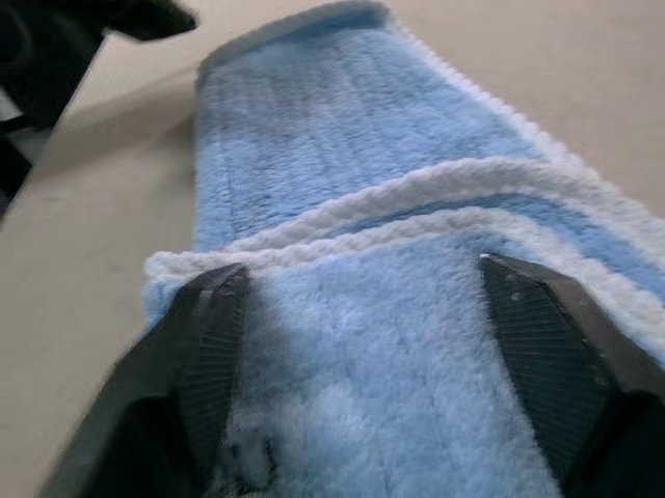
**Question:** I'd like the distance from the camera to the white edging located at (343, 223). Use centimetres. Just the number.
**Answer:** 11.2

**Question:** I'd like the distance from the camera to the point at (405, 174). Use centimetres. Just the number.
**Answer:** 11.3

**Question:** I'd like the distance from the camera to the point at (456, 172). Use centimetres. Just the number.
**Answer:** 11.0

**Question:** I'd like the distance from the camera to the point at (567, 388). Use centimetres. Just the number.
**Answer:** 6.6

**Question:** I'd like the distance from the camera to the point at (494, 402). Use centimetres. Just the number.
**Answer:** 8.0

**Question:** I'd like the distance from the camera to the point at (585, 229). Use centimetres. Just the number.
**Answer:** 10.0

